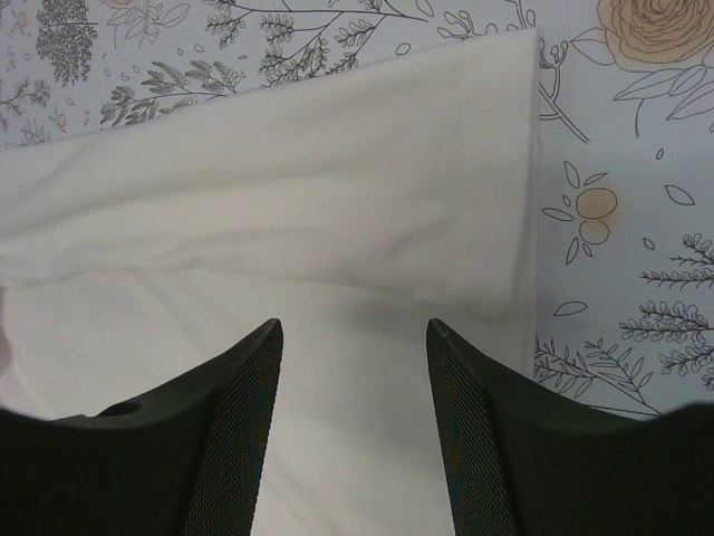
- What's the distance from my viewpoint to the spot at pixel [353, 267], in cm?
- Approximately 19.8 centimeters
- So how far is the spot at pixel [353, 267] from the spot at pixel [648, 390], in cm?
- Approximately 12.2 centimeters
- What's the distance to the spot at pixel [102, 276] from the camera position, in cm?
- Approximately 27.2 centimeters
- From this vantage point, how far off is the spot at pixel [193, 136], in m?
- Approximately 0.230 meters
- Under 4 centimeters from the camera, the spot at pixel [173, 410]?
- No
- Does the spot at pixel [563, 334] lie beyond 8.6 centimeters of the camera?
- Yes
